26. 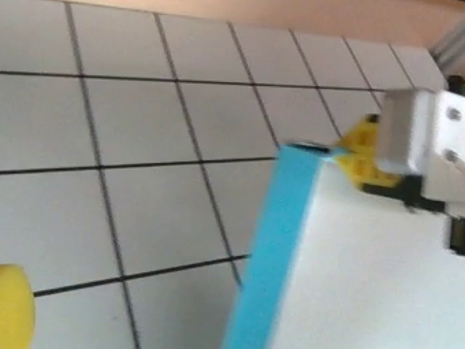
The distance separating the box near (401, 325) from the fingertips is 30 centimetres.
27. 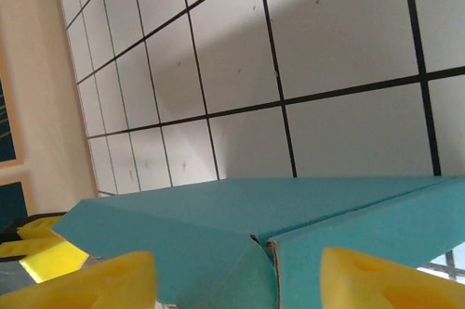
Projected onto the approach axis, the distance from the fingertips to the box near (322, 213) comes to 4 centimetres.
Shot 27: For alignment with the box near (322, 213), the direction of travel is right.
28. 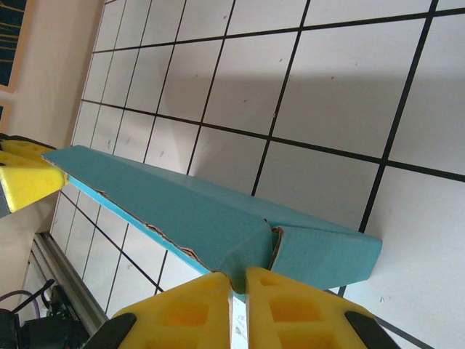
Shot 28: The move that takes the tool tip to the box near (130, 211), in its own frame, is 4 centimetres to the left, 1 centimetre up and 3 centimetres forward.
